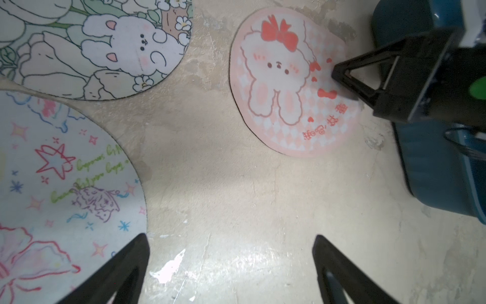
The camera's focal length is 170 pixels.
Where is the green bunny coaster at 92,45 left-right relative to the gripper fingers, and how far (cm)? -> 11.5 cm left, roughly.
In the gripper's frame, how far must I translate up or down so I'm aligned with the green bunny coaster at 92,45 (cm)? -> Go 9.5 cm up.
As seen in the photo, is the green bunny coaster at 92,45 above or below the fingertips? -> In the photo, the green bunny coaster at 92,45 is above the fingertips.
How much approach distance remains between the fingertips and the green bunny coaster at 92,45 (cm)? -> About 9.4 cm.
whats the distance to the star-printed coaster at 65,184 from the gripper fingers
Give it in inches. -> My estimate: 5.1 in.
